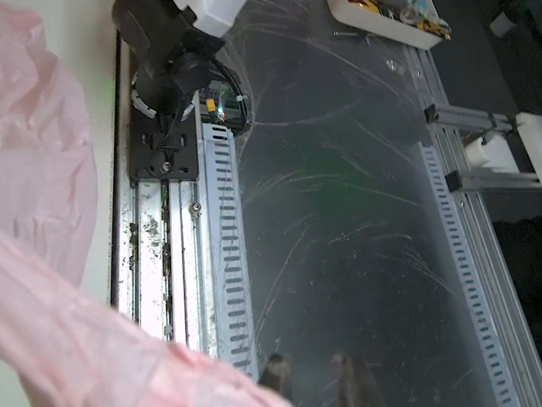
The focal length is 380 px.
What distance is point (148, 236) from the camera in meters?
0.40

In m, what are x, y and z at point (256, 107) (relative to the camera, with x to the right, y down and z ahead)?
(-0.017, -0.123, 0.505)

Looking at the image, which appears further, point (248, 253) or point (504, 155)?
point (504, 155)

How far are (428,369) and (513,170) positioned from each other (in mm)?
451

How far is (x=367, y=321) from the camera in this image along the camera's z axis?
1.523 ft

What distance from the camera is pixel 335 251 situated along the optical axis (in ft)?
1.57

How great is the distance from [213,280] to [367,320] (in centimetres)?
19.5

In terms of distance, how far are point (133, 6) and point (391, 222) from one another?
1.321ft

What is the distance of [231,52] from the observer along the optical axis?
0.52m

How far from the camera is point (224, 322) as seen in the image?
0.40 m

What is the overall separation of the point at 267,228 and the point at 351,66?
32.3 centimetres

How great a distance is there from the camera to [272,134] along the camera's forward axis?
19.69 inches

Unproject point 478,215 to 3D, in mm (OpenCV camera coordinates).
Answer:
(361, 19, 617)

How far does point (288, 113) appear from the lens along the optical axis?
52.2cm

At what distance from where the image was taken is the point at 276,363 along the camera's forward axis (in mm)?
311

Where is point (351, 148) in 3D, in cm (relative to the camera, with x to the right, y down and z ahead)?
(12.2, -7.7, 54.8)

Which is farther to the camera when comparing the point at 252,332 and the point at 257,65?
the point at 257,65

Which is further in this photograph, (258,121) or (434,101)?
(434,101)

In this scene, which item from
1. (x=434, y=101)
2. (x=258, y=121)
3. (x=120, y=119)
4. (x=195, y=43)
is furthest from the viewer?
(x=434, y=101)

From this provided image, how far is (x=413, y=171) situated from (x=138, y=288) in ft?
1.40

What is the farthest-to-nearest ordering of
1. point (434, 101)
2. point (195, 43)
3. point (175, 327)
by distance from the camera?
point (434, 101) > point (175, 327) > point (195, 43)

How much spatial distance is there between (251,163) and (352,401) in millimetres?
405

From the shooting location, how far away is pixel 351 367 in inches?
3.87
